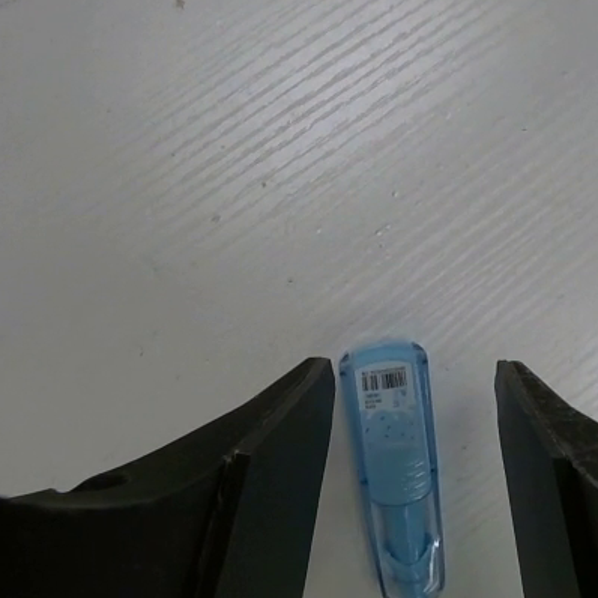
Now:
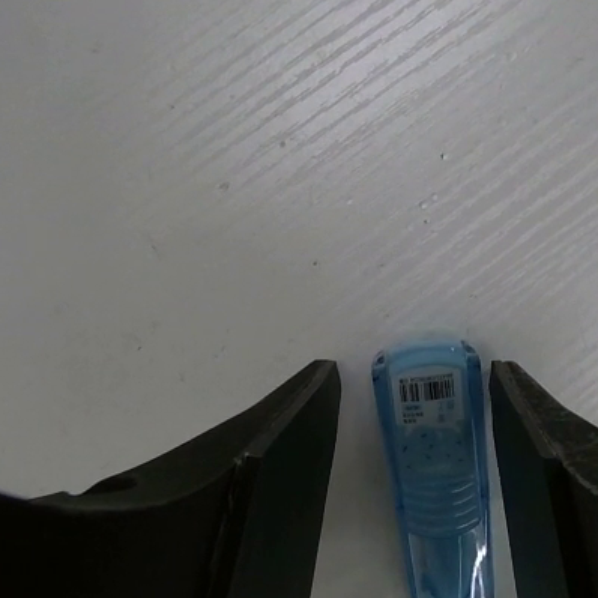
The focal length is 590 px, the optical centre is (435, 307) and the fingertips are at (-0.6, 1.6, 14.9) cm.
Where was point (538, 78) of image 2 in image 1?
[469, 132]
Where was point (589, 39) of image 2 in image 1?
[508, 102]
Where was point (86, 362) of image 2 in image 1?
[94, 367]
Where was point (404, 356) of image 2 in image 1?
[365, 354]
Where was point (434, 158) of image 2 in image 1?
[387, 195]
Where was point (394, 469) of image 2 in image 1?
[358, 448]
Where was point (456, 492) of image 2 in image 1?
[409, 465]
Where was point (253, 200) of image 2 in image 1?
[239, 230]
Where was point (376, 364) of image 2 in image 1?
[342, 361]
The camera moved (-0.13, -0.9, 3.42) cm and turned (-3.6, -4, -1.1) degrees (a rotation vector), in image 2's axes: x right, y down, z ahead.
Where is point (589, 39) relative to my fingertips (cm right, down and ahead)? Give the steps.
In image 1: (508, 102)
Lens distortion: small
Corrected for the turn = (508, 102) rotated by (3.6, 4, 1.1) degrees = (557, 59)
Disparity in x = 557 - 589 = -32 px
Pixels from centre = 557 - 435 = 122 px
Depth = (focal length · move right - pixels from centre · move ahead) / disparity = (590 · (-0.13) - 122 · 3.42) / (-32) = (-76.7 - 417.24) / (-32) = -493.94 / (-32) = 15.4 cm
Right of the camera = (x - centre x) · depth / focal length = (589 - 435) · 15.4 / 590 = 4.0 cm
Down from the camera = (y - centre y) · depth / focal length = (39 - 307) · 15.4 / 590 = -7.0 cm
Offset = (right, down, depth) - fingertips = (4.0, -7.0, 15.4) - (-0.6, 1.6, 14.9) = (4.6, -8.6, 0.5) cm
Is that point where the fingertips would close? no
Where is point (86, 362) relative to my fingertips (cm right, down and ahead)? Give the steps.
In image 1: (94, 367)
Lens distortion: small
Corrected for the turn = (94, 367) rotated by (3.6, 4, 1.1) degrees = (147, 322)
Disparity in x = 147 - 86 = 61 px
Pixels from centre = 147 - 435 = -288 px
Depth = (focal length · move right - pixels from centre · move ahead) / disparity = (590 · (-0.13) - (-288) · 3.42) / 61 = (-76.7 - (-984.96)) / 61 = 908.26 / 61 = 14.9 cm
Right of the camera = (x - centre x) · depth / focal length = (86 - 435) · 14.9 / 590 = -8.8 cm
Down from the camera = (y - centre y) · depth / focal length = (362 - 307) · 14.9 / 590 = 1.4 cm
Offset = (right, down, depth) - fingertips = (-8.8, 1.4, 14.9) - (-0.6, 1.6, 14.9) = (-8.2, -0.2, 0.0) cm
Is that point where the fingertips would close? no
